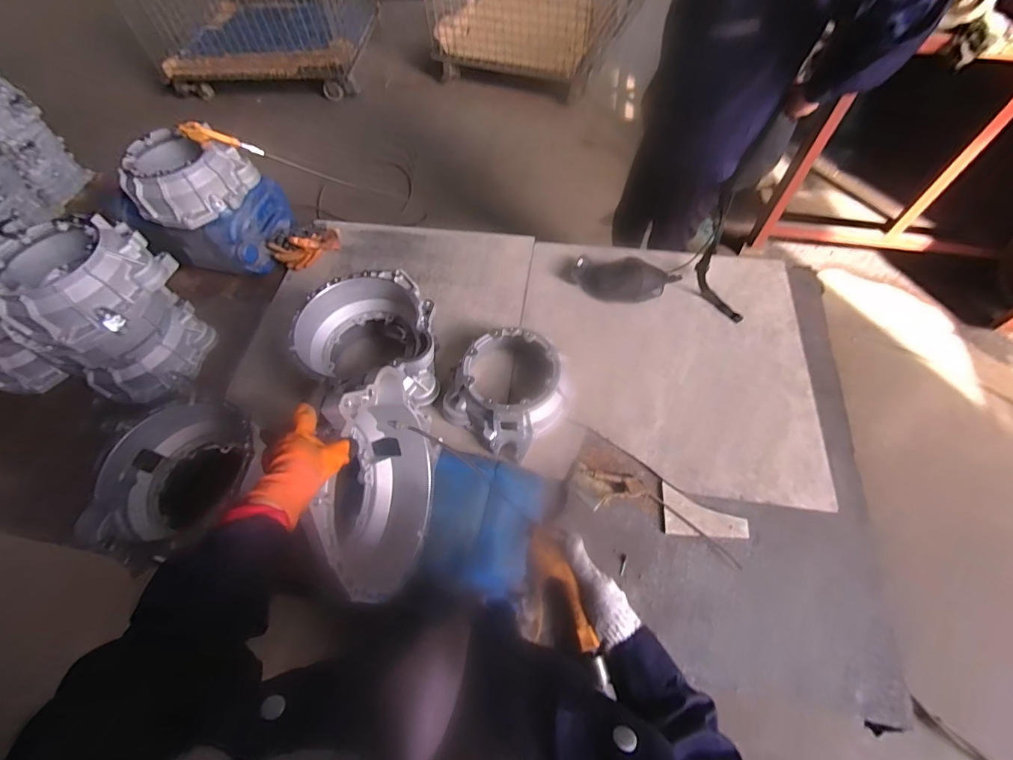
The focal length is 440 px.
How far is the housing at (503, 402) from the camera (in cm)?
116.3
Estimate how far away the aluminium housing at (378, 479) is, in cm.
71.9
